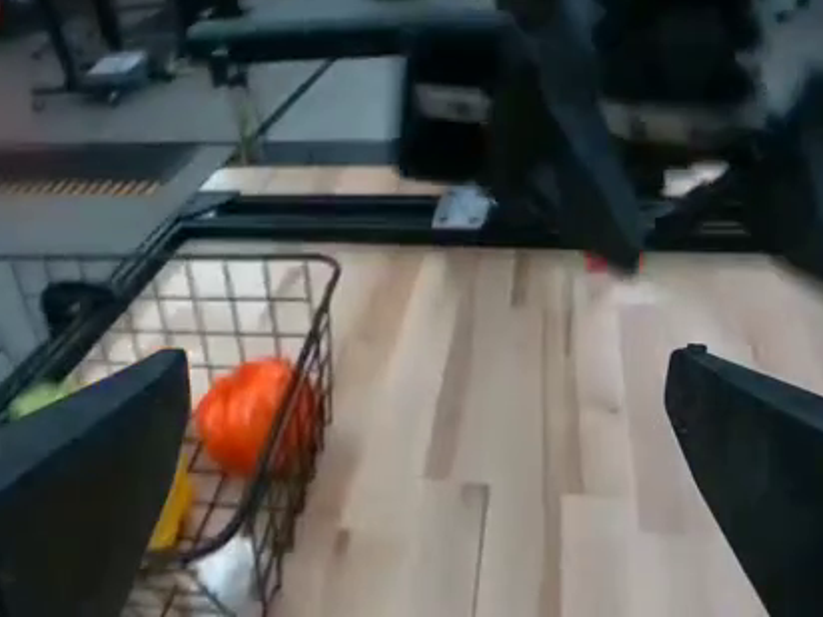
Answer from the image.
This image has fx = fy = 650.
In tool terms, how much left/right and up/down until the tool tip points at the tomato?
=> 9.8 centimeters to the left / 17.1 centimeters down
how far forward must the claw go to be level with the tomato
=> roughly 25.7 centimeters
